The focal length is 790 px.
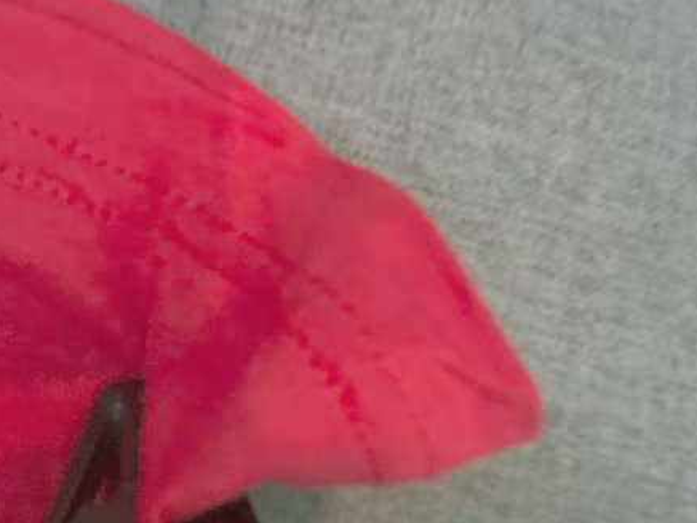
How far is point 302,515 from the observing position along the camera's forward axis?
0.09 meters

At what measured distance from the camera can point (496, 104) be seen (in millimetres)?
105

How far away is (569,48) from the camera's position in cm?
10.9

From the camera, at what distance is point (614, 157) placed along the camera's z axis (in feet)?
0.36

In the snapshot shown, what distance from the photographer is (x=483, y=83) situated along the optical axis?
0.10 metres

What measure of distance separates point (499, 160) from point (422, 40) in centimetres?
1.7

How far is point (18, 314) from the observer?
88 millimetres

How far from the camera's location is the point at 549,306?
0.10 m

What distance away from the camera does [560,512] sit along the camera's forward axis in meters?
0.10

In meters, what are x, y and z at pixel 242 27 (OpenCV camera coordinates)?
(-0.013, -0.029, 0.099)

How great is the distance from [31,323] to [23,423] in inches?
0.48

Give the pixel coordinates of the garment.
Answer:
[346, 351]

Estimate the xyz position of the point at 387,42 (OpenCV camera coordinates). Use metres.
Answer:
(0.004, -0.026, 0.103)
